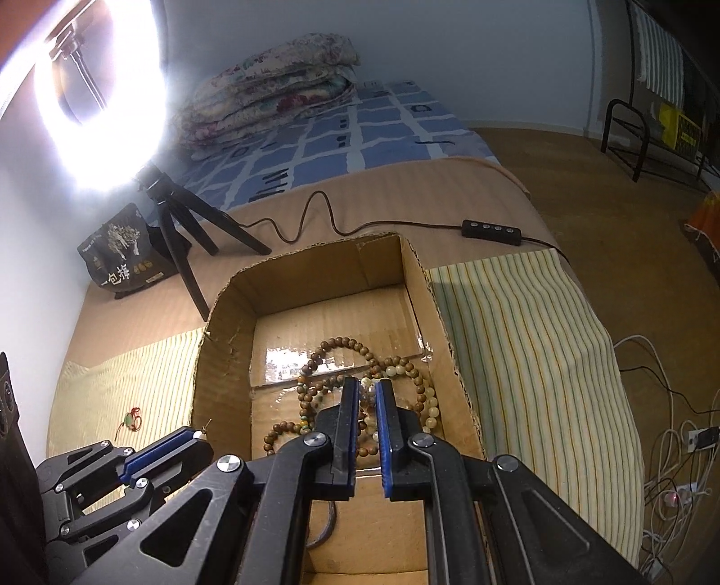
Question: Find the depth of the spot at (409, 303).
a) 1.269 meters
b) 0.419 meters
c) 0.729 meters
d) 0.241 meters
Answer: d)

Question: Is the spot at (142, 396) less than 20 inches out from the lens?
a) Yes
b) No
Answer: a)

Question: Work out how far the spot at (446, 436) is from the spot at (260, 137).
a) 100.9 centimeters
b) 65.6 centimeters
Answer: a)

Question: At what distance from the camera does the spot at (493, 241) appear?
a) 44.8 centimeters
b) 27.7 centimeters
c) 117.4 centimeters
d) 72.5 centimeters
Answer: b)

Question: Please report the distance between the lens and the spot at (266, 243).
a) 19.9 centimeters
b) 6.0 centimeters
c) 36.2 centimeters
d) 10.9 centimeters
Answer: c)

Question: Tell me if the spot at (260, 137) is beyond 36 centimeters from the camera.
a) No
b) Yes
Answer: b)

